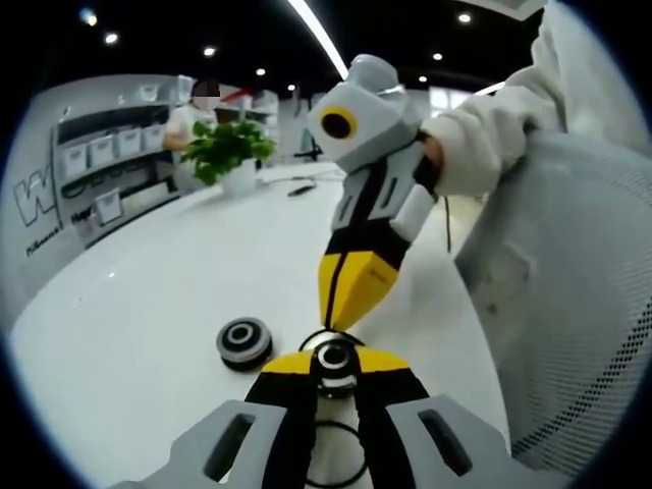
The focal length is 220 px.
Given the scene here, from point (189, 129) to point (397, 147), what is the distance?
1.491 meters

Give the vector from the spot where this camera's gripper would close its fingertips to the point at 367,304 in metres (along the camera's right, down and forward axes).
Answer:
(0.016, -0.029, 0.002)

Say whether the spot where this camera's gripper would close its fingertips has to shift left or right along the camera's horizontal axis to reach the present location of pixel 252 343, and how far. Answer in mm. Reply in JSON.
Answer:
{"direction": "left", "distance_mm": 58}

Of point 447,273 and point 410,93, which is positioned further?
point 410,93

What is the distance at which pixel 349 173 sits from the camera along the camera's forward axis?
0.599ft

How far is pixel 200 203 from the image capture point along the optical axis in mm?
724

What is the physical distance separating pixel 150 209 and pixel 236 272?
2362 mm

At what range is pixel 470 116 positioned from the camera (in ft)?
0.514

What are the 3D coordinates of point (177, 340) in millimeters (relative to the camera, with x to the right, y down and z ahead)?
(-141, 82, 149)

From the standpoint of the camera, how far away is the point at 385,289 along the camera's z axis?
12.0 cm

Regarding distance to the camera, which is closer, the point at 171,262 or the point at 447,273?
the point at 447,273

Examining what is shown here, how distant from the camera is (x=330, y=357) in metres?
0.123

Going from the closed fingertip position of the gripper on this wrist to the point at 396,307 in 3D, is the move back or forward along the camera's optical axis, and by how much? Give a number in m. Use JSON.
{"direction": "forward", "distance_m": 0.067}

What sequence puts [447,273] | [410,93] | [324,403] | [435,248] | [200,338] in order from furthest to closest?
[410,93], [435,248], [447,273], [200,338], [324,403]

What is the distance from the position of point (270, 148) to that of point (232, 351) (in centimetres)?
70.0

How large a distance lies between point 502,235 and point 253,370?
271 millimetres

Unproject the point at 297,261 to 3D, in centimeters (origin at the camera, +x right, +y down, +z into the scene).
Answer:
(-4.2, 1.3, 26.8)

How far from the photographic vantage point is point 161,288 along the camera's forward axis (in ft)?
0.728

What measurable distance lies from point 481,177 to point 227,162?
0.706m

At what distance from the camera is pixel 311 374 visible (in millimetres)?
83

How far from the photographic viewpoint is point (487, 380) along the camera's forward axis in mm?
100

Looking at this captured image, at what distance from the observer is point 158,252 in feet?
1.091

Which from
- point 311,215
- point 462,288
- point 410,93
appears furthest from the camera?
point 410,93

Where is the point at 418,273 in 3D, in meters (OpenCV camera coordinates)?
(0.095, 0.025, 0.224)

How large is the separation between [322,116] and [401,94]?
64 mm

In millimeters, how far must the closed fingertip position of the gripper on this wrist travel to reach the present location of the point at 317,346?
17

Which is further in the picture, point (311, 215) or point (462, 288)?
point (311, 215)
